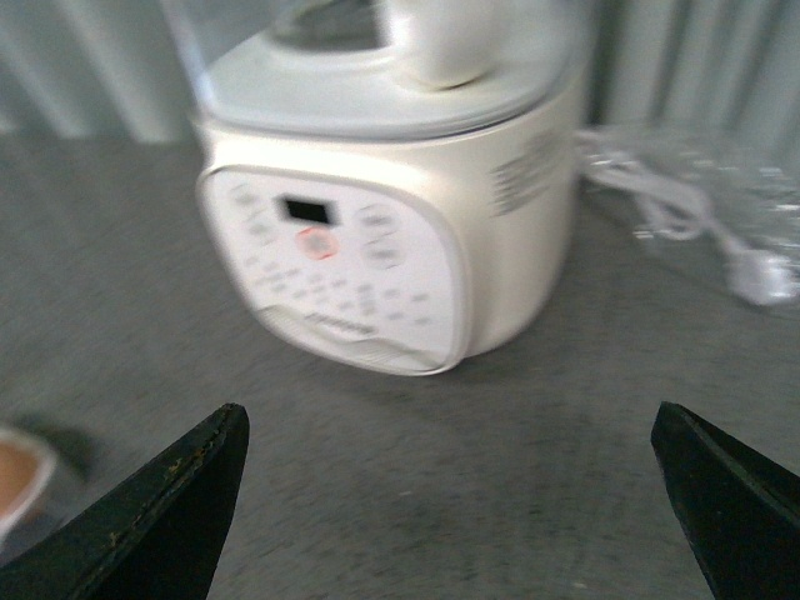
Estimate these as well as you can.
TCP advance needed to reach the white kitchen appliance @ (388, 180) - 12.9 cm.
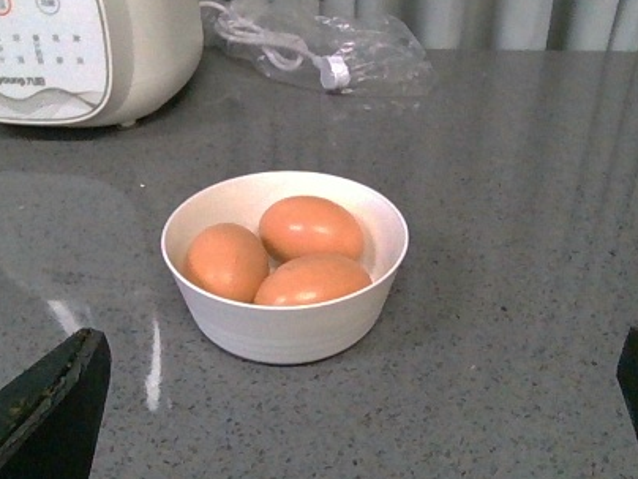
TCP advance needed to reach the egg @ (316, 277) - 15.0 cm.
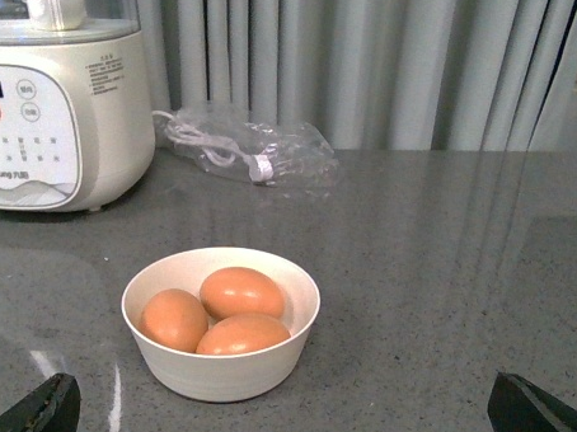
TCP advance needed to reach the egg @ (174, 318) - 16.9 cm.
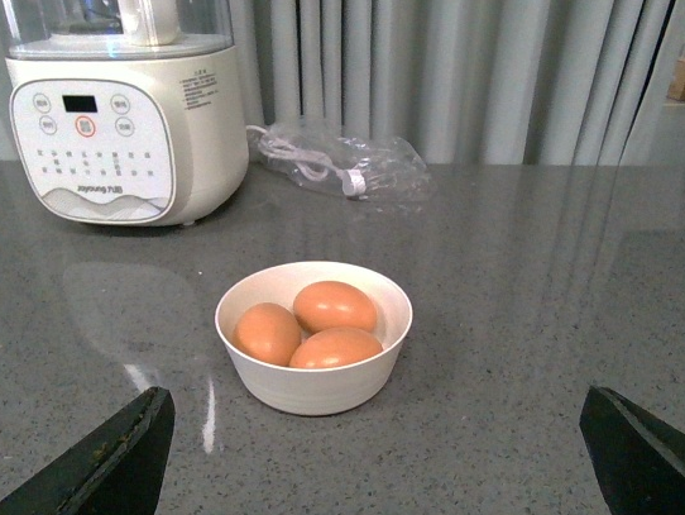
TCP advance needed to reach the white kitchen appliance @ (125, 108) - 37.5 cm.
